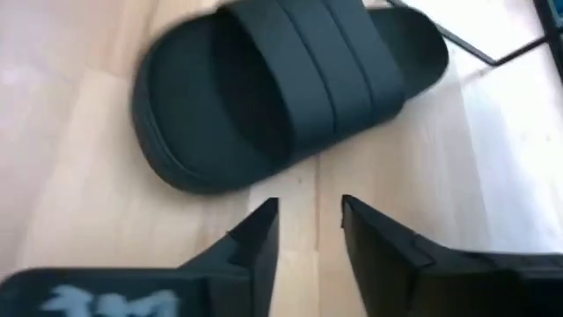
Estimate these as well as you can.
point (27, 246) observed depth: 110 millimeters
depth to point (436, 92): 287 millimeters
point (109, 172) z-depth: 130 millimeters
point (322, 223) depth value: 177 millimeters
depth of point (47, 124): 124 millimeters
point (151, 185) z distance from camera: 137 millimeters
